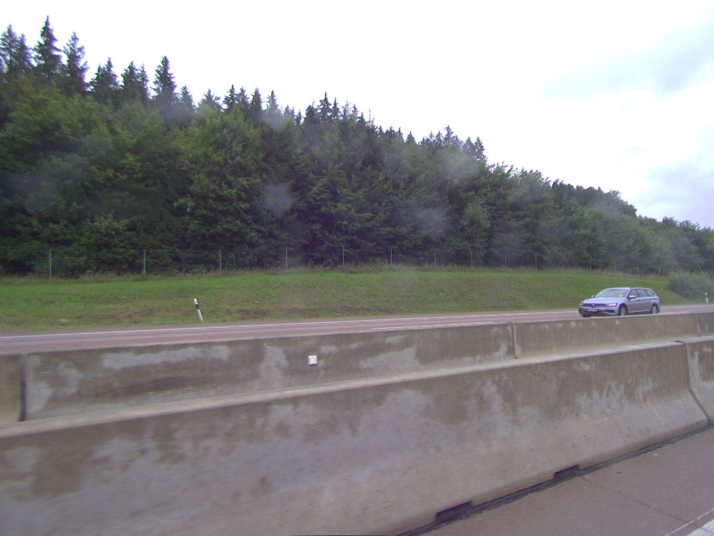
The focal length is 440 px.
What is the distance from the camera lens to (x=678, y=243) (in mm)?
74699

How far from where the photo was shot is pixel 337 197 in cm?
3816

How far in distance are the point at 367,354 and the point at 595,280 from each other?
50.6 meters

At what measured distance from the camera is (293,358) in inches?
188

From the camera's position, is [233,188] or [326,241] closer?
[233,188]

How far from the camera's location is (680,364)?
15.7ft

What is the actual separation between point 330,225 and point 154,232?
1405 cm

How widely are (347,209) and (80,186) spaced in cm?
1964

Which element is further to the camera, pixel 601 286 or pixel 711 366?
pixel 601 286

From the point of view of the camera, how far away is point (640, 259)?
224 ft

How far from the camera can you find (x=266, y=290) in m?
27.5

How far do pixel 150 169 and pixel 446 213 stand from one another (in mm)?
28202

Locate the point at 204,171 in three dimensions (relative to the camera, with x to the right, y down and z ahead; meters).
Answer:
(-11.37, -6.90, 32.41)

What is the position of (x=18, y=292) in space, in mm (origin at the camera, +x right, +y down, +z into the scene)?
(-16727, 1171, 21200)

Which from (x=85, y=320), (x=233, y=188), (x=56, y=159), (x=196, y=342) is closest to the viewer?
(x=196, y=342)

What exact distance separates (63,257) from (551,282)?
4152cm

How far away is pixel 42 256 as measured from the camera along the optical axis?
2803cm

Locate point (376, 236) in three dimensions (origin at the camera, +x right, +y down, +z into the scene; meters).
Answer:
(1.77, -2.84, 40.82)

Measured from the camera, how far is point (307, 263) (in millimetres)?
39355

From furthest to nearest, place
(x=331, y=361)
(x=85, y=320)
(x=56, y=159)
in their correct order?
1. (x=56, y=159)
2. (x=85, y=320)
3. (x=331, y=361)

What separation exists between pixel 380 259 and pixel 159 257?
17.7m

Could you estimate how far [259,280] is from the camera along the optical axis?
28546mm

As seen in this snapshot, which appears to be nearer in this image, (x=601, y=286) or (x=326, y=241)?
(x=326, y=241)
